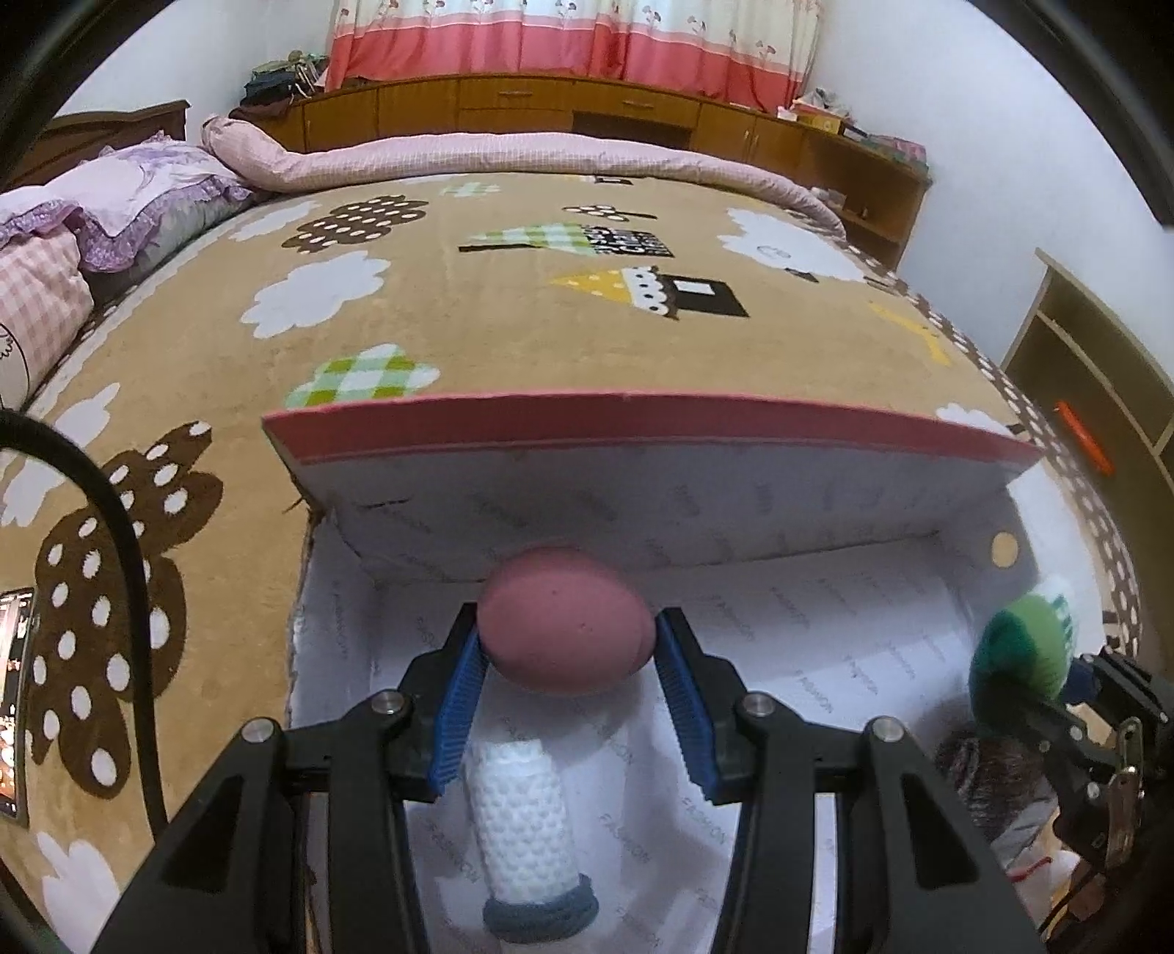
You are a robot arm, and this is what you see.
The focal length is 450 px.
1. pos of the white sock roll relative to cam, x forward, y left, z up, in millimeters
(90, 10, -79)
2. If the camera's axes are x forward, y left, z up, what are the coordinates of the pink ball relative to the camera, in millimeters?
(98, 0, -27)
